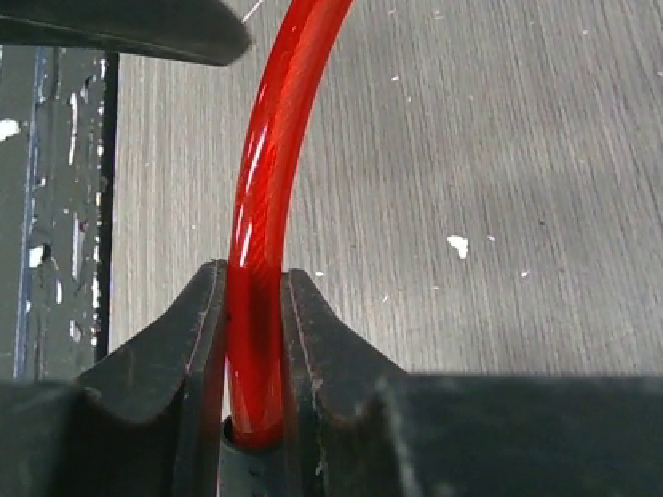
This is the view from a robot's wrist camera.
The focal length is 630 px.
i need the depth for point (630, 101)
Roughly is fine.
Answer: Point (630, 101) sits about 24cm away.
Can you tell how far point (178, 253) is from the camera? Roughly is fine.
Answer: It's 32cm away.
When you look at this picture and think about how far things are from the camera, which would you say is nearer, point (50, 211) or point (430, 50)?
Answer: Looks like point (430, 50).
